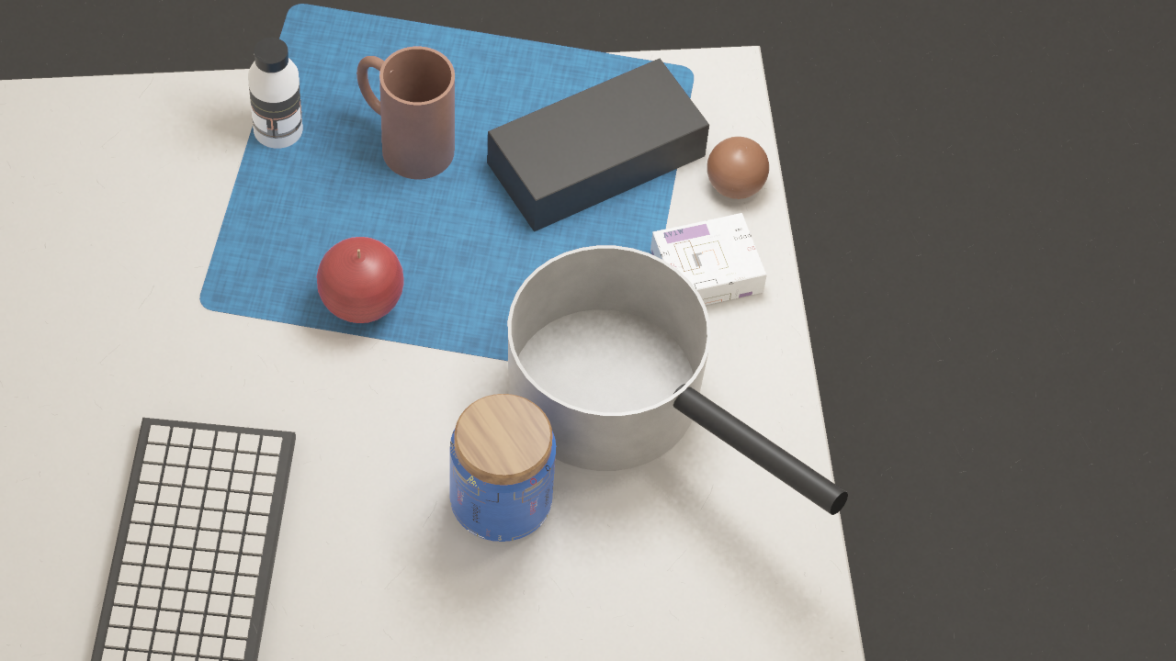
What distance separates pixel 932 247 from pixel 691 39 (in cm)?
42.6

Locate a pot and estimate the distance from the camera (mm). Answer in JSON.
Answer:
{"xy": [628, 361], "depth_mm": 2190}

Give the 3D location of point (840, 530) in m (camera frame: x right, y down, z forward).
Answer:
(0.212, 0.168, 2.114)

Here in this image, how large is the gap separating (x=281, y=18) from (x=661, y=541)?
1.32 meters

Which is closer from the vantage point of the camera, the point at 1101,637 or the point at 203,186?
the point at 203,186

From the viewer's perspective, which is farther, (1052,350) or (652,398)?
(1052,350)

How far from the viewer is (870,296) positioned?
9.887ft

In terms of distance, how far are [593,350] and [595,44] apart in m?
1.08

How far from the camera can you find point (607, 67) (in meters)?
2.37

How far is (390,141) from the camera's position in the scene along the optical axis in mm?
2261

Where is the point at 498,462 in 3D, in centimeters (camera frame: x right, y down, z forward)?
(-7.2, 10.5, 201.0)

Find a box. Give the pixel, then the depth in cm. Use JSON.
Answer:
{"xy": [714, 257], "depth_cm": 222.4}

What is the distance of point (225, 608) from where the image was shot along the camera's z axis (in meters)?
2.03

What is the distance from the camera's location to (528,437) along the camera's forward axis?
6.640ft

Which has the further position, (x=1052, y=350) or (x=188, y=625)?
(x=1052, y=350)

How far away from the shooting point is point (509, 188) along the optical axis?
89.62 inches

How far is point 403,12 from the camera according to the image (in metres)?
3.22

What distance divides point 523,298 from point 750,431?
23.4 centimetres

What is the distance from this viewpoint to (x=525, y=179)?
7.336ft
